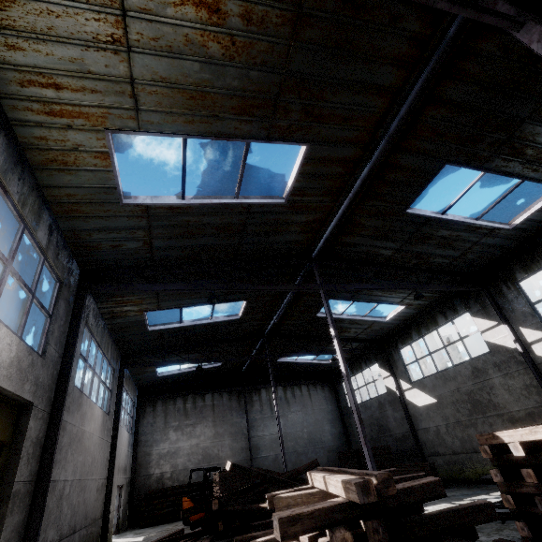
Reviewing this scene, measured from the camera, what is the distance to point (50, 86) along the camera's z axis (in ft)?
16.3

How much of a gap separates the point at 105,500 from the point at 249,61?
643 inches

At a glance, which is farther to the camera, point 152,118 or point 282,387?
point 282,387

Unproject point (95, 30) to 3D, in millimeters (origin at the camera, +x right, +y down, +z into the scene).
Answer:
(-2682, -3670, 4543)

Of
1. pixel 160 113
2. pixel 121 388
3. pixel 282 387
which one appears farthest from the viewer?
pixel 282 387

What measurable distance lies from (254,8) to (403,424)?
2064cm

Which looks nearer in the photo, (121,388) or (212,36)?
(212,36)

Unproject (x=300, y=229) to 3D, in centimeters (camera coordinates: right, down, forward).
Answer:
(96, -139, 1021)

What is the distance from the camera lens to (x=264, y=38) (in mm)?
5246

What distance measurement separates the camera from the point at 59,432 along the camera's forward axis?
684cm

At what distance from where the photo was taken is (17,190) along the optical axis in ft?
18.0

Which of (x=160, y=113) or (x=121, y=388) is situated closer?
(x=160, y=113)

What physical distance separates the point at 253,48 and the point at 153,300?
30.0 feet

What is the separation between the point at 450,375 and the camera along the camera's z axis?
1516 cm

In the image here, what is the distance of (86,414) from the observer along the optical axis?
9.71 meters

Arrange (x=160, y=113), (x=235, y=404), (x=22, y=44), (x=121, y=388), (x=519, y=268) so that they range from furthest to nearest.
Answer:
(x=235, y=404) > (x=121, y=388) > (x=519, y=268) > (x=160, y=113) > (x=22, y=44)

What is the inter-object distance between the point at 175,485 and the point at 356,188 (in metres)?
21.5

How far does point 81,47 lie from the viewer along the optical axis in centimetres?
467

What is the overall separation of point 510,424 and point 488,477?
12.6 feet

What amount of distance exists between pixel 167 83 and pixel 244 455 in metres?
23.2

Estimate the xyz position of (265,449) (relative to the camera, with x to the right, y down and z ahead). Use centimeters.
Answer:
(-46, 1323, 2198)

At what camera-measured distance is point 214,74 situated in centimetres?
550

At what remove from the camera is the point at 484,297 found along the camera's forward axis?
1361 cm
